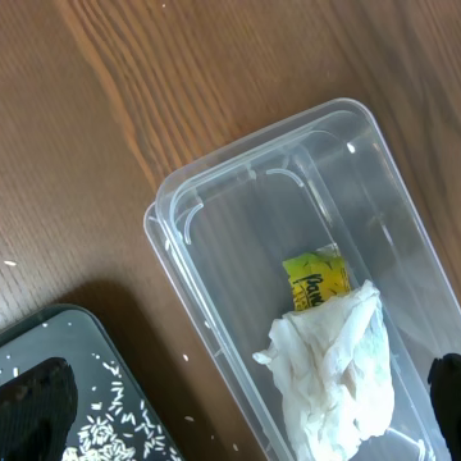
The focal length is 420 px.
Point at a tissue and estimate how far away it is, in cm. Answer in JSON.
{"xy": [325, 357], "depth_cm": 29.7}
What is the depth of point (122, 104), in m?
0.305
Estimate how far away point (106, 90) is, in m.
0.302
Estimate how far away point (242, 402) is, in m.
0.319
